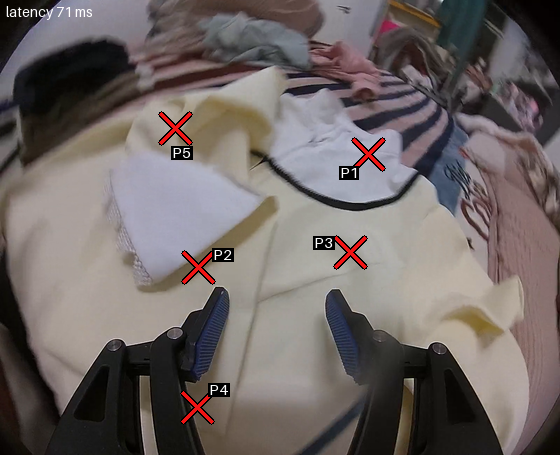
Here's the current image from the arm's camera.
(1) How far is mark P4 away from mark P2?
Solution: I get 9.0 cm.
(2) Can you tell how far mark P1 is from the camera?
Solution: About 23.2 cm from the camera.
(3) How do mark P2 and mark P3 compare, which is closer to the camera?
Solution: The nearer one is mark P2.
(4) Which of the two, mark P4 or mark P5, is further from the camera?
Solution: Mark P5 is further away.
